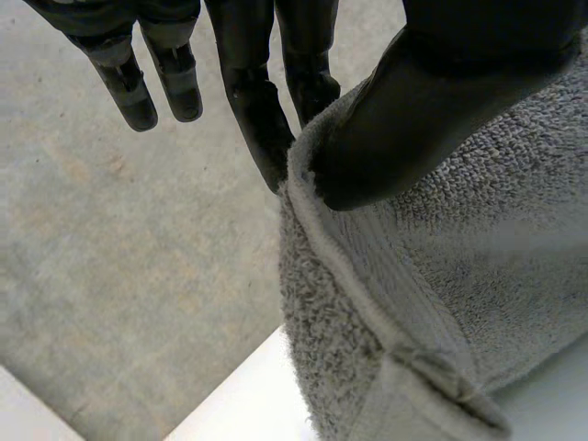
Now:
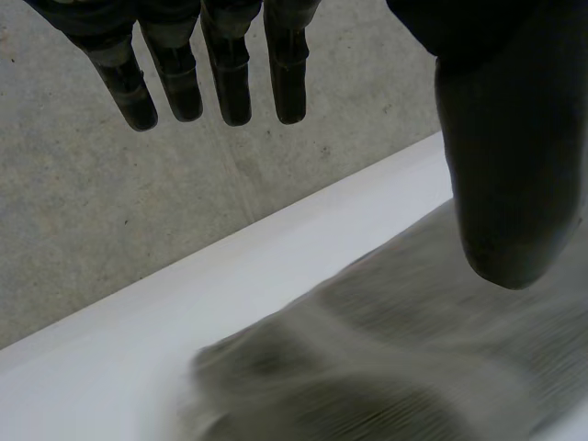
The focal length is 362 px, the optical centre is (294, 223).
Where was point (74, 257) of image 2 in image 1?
[218, 327]
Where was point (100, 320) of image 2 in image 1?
[260, 379]
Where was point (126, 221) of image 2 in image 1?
[249, 284]
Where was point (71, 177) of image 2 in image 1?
[198, 261]
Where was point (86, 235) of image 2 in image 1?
[222, 306]
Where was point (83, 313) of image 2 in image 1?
[239, 373]
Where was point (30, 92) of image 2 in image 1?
[150, 201]
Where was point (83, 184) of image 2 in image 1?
[208, 263]
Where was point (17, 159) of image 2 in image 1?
[156, 259]
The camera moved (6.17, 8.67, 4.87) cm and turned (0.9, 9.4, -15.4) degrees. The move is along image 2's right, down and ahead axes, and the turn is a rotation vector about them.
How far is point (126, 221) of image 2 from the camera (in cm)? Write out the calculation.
In image 1: (249, 284)
Lens distortion: small
With the camera's turn undone = (249, 284) rotated by (-0.9, -9.4, 15.4) degrees = (171, 269)
Shift in y = 269 - 221 = 48 px
Pixels from centre = 269 - 223 = 46 px
Depth = (focal length × move down - pixels from centre × move ahead) / shift = (362 × 8.67 - 46 × 4.87) / 48 = (3138.54 - 224.02) / 48 = 2914.52 / 48 = 60.7 cm
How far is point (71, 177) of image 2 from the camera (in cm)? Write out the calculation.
In image 1: (198, 261)
Lens distortion: small
With the camera's turn undone = (198, 261) rotated by (-0.9, -9.4, 15.4) degrees = (123, 232)
Shift in y = 232 - 177 = 55 px
Pixels from centre = 232 - 223 = 9 px
Depth = (focal length × move down - pixels from centre × move ahead) / shift = (362 × 8.67 - 9 × 4.87) / 55 = (3138.54 - 43.83) / 55 = 3094.71 / 55 = 56.3 cm
